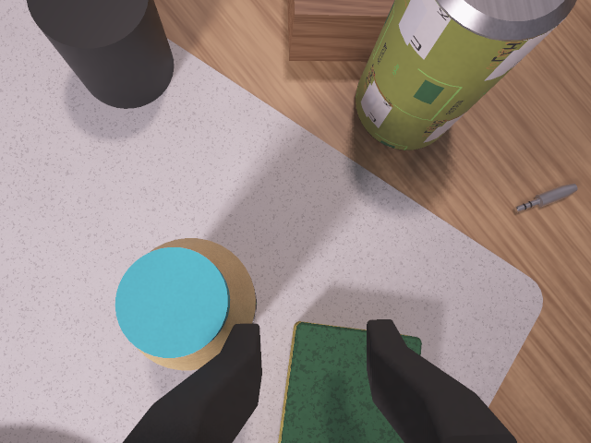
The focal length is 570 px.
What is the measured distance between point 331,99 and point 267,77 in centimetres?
3.6

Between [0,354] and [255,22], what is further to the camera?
[255,22]

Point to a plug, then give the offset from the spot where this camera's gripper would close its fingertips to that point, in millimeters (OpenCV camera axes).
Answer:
(548,197), offset (128, -53, 115)

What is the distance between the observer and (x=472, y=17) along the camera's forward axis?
0.171 m

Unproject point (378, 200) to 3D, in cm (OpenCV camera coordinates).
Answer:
(4.3, -1.1, 29.6)

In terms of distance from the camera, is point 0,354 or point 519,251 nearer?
point 0,354

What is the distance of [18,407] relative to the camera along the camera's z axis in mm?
271

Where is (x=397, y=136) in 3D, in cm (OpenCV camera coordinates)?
(5.0, -4.2, 27.8)

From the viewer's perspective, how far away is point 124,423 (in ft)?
0.895

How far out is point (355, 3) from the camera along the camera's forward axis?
26.0cm

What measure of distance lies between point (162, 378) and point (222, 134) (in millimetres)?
125

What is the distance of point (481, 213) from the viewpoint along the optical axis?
0.983ft

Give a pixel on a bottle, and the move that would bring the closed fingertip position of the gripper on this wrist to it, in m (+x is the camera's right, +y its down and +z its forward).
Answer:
[184, 302], offset (-0.036, -0.018, -0.023)

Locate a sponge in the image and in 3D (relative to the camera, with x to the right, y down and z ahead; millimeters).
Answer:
(332, 389), at (17, 75, 255)

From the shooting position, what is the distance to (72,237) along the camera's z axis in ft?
0.933

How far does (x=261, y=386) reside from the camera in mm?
279

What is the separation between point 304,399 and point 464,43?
0.162 meters

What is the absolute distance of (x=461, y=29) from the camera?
17.5 cm

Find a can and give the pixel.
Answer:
(444, 62)

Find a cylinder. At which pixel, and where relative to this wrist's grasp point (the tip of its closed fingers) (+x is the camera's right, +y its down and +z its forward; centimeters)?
[110, 46], offset (-7.9, -11.0, 4.9)

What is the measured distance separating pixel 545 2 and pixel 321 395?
0.179 m
